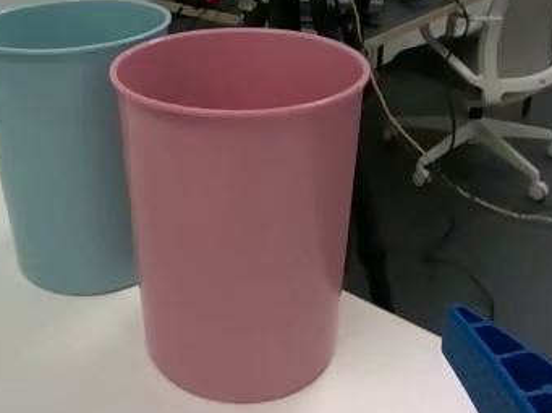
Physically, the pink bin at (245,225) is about 10.5 inches in length.
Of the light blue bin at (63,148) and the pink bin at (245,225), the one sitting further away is the light blue bin.
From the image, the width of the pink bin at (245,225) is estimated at 5.5 inches.
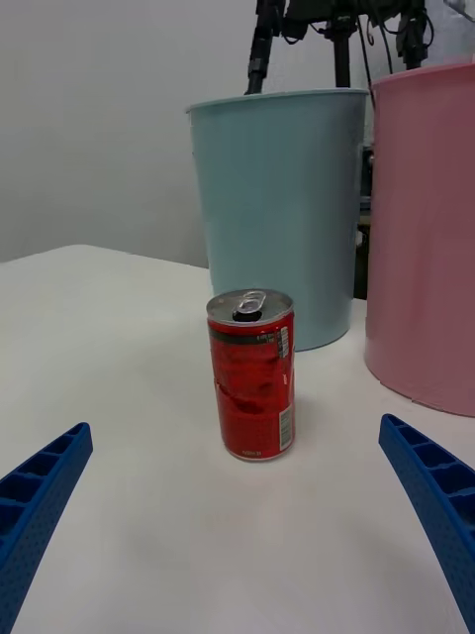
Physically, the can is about 4.4 inches in length.
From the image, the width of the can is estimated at 1.9 inches.
